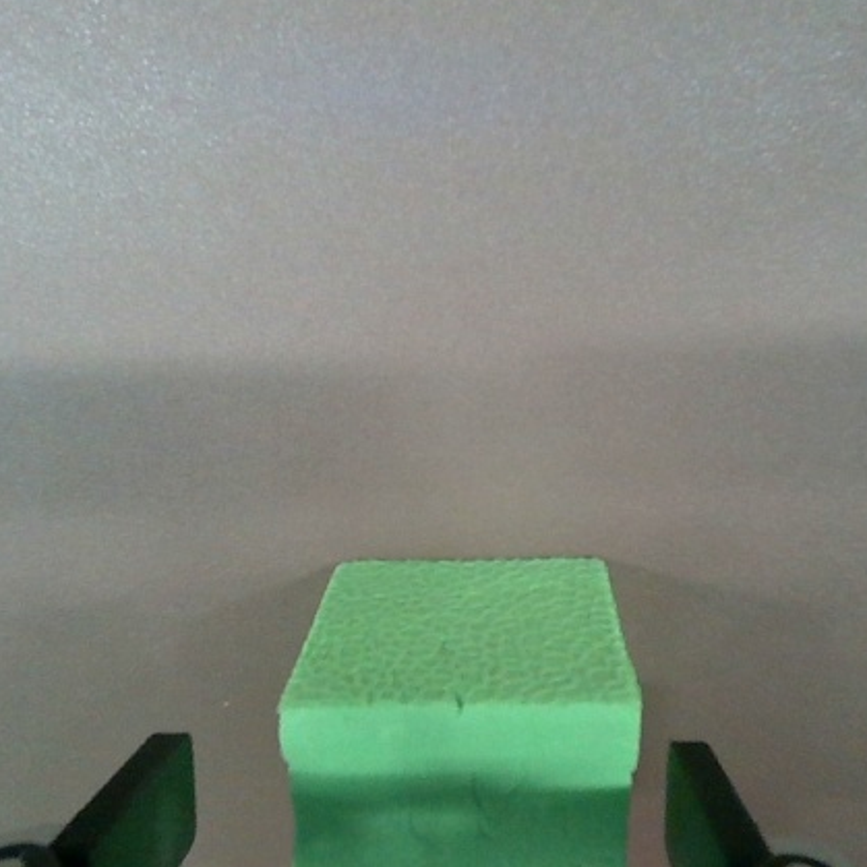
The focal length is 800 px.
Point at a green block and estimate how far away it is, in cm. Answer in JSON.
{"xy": [460, 712], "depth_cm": 12.4}
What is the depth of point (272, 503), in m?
0.177
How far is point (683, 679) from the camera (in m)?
0.186
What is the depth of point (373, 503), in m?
0.177
